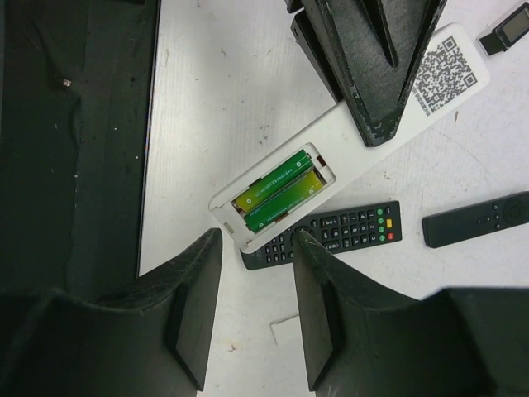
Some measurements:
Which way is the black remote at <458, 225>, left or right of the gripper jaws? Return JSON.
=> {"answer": "right"}
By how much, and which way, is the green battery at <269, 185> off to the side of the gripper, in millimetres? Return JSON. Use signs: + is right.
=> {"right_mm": 6}
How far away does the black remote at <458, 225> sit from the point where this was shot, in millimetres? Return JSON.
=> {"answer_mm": 383}
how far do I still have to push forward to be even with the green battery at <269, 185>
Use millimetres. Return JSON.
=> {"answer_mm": 26}
